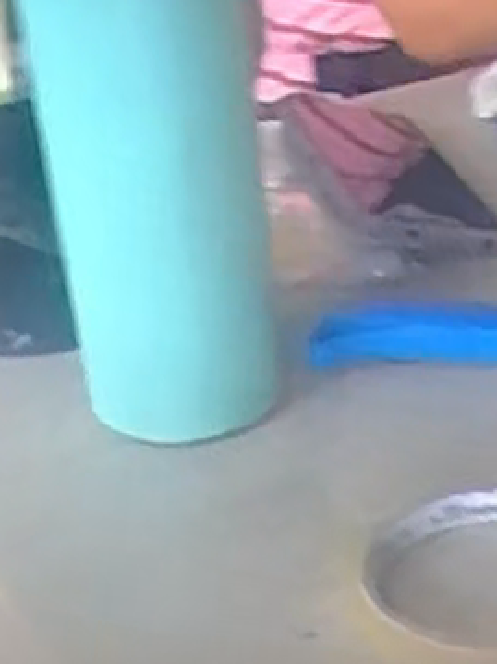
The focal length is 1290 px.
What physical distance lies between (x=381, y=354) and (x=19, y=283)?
15.0 cm

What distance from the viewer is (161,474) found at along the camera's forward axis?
463 millimetres

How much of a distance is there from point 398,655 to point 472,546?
59 millimetres

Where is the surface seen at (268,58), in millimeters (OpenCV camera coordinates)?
(21, -266, 1307)

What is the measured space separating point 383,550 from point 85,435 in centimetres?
14.4

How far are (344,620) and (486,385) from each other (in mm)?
147

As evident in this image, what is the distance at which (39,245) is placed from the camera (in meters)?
0.51

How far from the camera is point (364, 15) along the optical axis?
3.748 feet

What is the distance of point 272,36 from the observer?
128.4 centimetres

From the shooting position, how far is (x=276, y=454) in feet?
1.49

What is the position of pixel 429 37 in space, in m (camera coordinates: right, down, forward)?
(0.159, -0.255, 1.157)

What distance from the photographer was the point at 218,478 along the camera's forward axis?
1.488 ft

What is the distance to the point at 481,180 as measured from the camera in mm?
742

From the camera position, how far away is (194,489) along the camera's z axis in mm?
453

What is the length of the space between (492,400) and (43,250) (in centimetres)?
18.2

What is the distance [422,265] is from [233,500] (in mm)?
186

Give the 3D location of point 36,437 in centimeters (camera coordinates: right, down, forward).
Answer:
(-8.1, 4.1, 50.1)

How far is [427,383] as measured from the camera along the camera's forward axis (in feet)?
1.62
